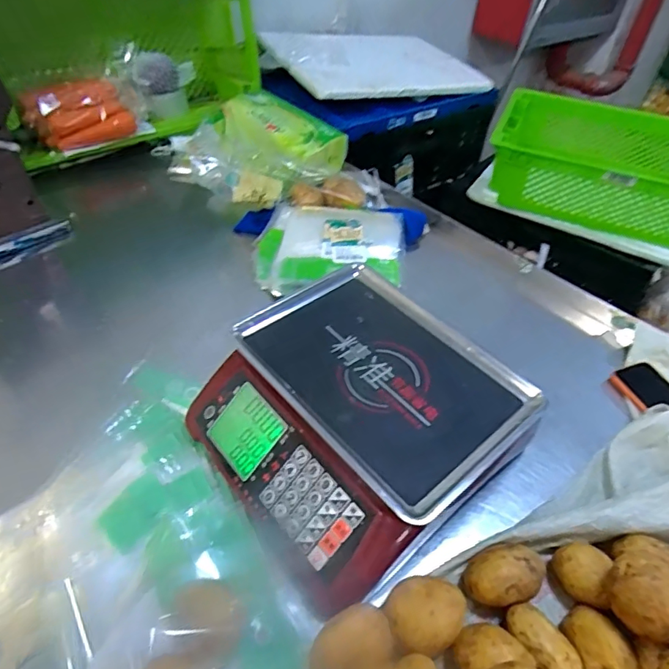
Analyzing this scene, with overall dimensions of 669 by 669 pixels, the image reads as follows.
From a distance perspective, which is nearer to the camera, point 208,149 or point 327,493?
point 327,493

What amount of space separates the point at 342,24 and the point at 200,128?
0.522 m

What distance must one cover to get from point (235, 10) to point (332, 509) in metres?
0.835

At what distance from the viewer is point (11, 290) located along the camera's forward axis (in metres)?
0.843

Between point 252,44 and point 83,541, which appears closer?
point 83,541

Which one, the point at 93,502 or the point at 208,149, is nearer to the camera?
the point at 93,502

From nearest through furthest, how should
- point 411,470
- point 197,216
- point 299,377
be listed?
point 411,470 → point 299,377 → point 197,216

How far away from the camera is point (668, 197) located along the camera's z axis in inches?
39.80

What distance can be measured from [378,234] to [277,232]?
18.0 centimetres

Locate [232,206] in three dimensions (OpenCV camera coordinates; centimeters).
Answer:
(-22.7, -28.4, 109.1)

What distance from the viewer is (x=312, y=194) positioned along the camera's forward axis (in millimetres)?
920

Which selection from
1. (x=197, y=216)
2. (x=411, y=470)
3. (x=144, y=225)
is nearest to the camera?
(x=411, y=470)

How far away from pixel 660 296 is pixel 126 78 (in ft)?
4.424

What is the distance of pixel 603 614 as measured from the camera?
493mm

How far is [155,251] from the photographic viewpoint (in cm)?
102.2

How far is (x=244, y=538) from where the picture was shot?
1.836 ft

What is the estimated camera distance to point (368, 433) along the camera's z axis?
536mm

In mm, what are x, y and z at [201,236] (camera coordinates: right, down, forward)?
(-273, -200, 1006)

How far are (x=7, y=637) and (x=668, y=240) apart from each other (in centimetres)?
128.9

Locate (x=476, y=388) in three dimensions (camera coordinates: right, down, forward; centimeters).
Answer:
(17.1, 6.5, 59.2)

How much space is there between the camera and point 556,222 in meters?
1.150

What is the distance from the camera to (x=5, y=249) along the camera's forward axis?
2.558 ft

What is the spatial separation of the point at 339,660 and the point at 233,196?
2.469 ft
